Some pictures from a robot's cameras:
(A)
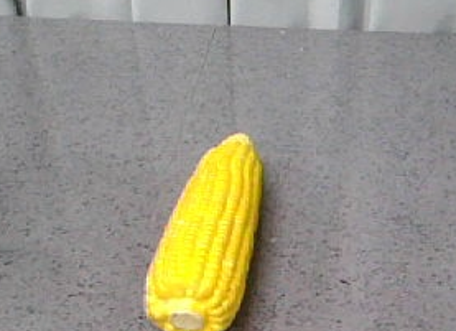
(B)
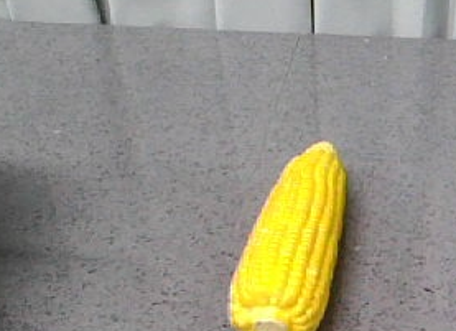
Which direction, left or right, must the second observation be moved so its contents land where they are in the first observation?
left
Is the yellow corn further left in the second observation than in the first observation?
no
